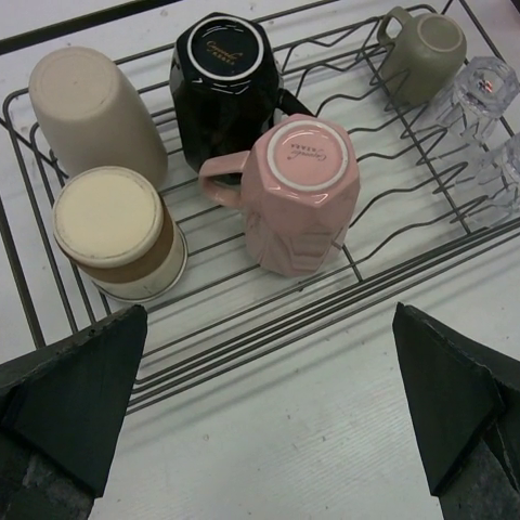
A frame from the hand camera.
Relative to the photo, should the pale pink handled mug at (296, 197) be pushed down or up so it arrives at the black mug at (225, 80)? up
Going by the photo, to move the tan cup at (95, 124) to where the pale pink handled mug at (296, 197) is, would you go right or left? right
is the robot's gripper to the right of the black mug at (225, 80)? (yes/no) yes
